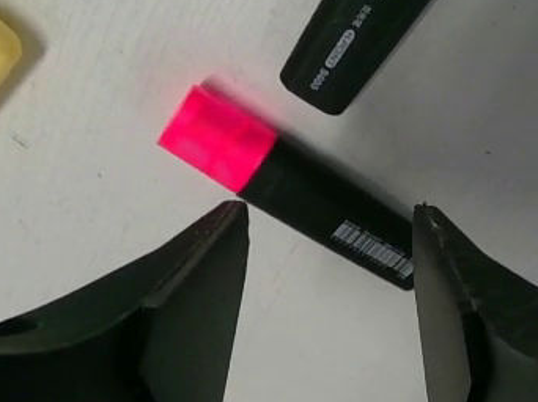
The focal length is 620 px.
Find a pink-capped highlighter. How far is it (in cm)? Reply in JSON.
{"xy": [213, 134], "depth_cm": 20.1}
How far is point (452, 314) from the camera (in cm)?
8.8
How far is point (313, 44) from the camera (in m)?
0.186
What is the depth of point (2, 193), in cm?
24.3
